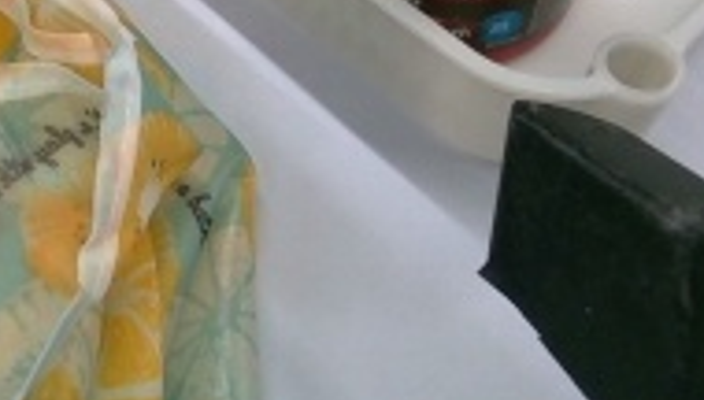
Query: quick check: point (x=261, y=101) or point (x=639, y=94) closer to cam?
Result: point (x=639, y=94)
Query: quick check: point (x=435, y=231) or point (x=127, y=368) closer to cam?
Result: point (x=127, y=368)
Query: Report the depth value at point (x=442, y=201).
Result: 7.8 inches
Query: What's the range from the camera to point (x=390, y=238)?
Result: 7.6 inches
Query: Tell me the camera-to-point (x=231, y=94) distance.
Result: 8.2 inches
